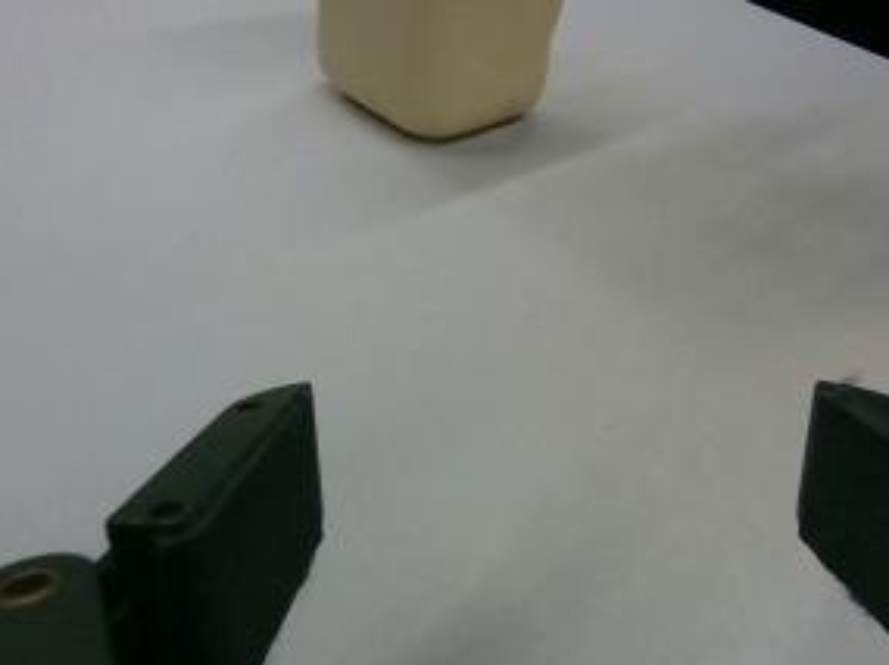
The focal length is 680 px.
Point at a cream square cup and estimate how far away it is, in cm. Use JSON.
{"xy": [438, 60], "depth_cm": 25.5}
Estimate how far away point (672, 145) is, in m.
0.33
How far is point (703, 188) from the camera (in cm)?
30.2
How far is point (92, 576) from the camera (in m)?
0.06
